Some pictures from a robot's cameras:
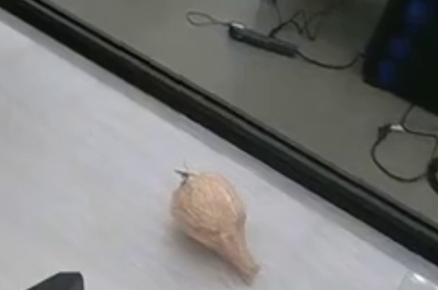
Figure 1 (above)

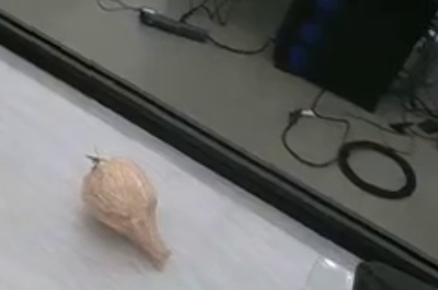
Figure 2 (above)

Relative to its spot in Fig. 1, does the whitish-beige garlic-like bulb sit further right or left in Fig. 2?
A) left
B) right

A

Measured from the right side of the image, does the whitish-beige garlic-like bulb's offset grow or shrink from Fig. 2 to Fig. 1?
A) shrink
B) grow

A

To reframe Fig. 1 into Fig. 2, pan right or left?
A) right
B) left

A

